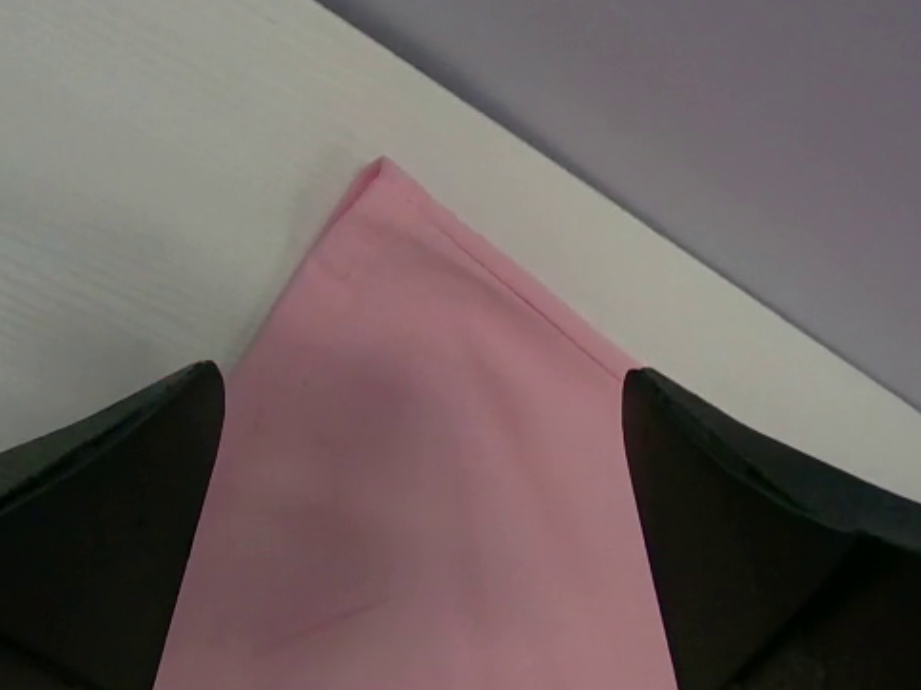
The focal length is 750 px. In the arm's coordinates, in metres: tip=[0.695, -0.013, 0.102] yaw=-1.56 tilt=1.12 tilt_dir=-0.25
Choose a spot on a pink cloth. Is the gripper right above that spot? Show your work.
Pink cloth: pixel (418, 568)
Spot straight below the gripper: (315, 390)
Error right in the picture ≈ 0.034 m
Error up in the picture ≈ -0.051 m
Picture right, in the arm's axes = (cos(yaw), sin(yaw)) = (cos(-1.56), sin(-1.56)) = (0.011, -1.000)
Picture up, in the arm's axes = (-sin(yaw), cos(yaw)) = (1.000, 0.011)
Move = error right · picture right + error up · picture up = 0.034 · (0.011, -1.000) + (-0.051) · (1.000, 0.011) = (-0.051, -0.035) m
Target = tip + move = (0.695, -0.013) + (-0.051, -0.035) = (0.644, -0.048) m
Length of the move = √((-0.051)² + (-0.035)²) = 0.062 m
Lined up (within 0.02 m)? 0.062 ≥ 0.02, so no
